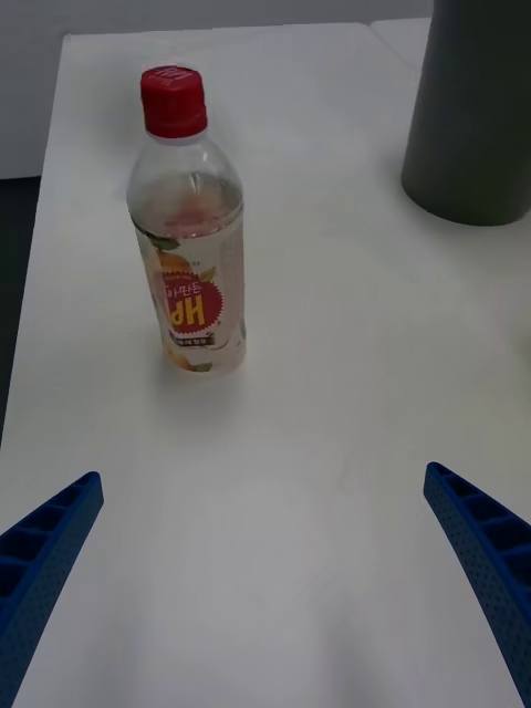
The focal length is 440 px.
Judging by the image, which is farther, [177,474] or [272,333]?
[272,333]

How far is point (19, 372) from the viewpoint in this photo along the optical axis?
33.5cm

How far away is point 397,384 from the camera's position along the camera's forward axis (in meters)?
0.35

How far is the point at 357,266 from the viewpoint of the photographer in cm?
43.3

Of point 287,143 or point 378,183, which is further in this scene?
point 287,143

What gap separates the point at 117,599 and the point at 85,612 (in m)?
0.02

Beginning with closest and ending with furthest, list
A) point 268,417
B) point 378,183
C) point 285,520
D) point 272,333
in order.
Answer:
point 285,520 < point 268,417 < point 272,333 < point 378,183

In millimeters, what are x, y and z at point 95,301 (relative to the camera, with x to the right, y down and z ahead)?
(-147, -50, 387)

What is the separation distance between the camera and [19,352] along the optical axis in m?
0.35

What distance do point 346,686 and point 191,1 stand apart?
1.18 meters

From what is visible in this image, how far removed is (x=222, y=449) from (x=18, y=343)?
0.19 metres

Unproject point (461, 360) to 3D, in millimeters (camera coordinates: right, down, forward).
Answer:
(170, 2, 366)

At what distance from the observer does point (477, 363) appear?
365mm

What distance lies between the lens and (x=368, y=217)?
1.577 ft

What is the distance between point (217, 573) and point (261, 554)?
1.15 inches

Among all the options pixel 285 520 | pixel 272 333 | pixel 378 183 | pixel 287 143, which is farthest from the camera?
pixel 287 143

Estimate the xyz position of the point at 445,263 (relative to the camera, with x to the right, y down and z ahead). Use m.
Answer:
(0.186, -0.095, 0.438)

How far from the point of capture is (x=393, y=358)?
36.5 centimetres

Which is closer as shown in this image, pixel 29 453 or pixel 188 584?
pixel 188 584

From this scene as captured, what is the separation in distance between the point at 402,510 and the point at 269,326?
0.18 meters

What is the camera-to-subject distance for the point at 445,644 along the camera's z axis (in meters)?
0.24

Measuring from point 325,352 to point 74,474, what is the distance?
8.35 inches

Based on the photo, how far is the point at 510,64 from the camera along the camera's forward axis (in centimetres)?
34.9
